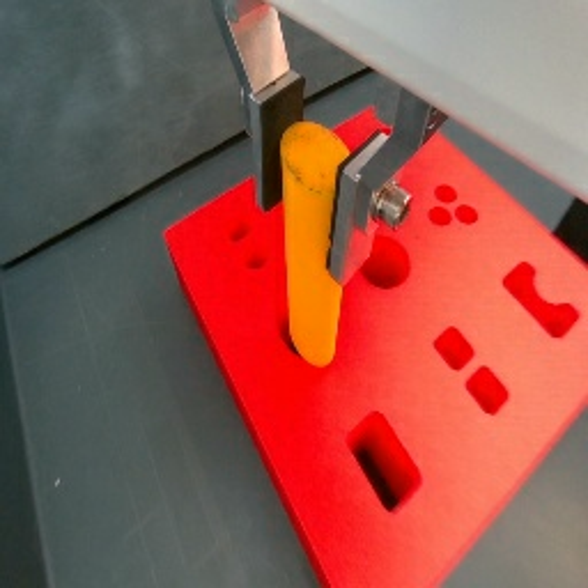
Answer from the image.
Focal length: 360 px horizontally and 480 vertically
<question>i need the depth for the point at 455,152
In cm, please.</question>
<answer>Around 29.3 centimetres</answer>
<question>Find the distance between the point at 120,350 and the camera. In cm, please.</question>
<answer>Around 27.8 centimetres</answer>
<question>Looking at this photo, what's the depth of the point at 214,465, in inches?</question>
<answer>Around 9.4 inches</answer>
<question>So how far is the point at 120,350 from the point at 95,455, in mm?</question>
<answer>Around 61 millimetres</answer>
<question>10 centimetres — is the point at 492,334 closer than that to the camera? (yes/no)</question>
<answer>No</answer>
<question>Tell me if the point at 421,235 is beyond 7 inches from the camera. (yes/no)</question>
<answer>Yes</answer>
